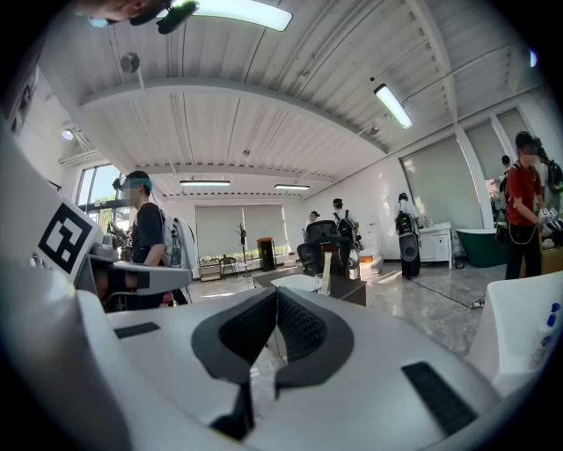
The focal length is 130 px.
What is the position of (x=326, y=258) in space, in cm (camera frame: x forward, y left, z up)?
(68.4, -24.4, -18.9)

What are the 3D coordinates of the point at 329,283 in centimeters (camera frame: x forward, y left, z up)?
(63.5, -24.8, -31.0)

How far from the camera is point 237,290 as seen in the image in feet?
9.196

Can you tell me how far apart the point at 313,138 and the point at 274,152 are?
87.2 cm

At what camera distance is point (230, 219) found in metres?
4.477

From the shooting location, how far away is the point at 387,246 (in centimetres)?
291.0

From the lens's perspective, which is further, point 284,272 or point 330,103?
point 330,103

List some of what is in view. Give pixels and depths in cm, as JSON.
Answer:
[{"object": "cup", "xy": [319, 279], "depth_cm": 66.1}]

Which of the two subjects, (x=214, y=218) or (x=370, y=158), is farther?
(x=214, y=218)

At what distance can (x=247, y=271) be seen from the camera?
4074 millimetres

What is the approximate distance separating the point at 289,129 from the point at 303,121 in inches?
11.06

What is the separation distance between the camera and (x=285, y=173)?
3.492 m

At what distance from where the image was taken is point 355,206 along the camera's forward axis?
12.141 feet

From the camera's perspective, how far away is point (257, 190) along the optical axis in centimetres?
462.5

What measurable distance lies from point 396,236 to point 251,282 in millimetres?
3923

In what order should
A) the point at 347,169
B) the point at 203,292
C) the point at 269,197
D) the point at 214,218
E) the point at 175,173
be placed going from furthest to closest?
the point at 269,197, the point at 214,218, the point at 347,169, the point at 203,292, the point at 175,173

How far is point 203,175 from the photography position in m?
2.998

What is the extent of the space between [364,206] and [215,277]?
494.3 cm
